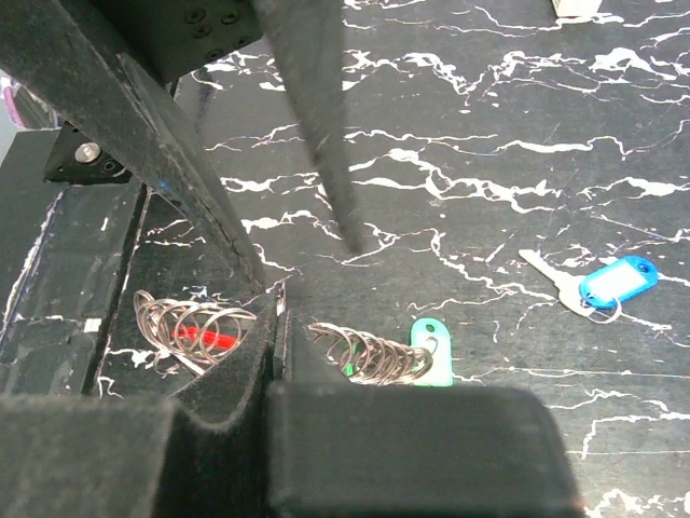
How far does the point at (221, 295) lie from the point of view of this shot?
Roughly 29.1 centimetres
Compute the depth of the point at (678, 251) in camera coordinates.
Roughly 29.8 centimetres
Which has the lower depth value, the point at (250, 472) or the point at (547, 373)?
The point at (250, 472)
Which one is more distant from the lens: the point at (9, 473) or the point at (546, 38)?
The point at (546, 38)
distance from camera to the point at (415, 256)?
Roughly 30.1 centimetres
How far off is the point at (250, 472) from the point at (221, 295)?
Roughly 24.5 centimetres
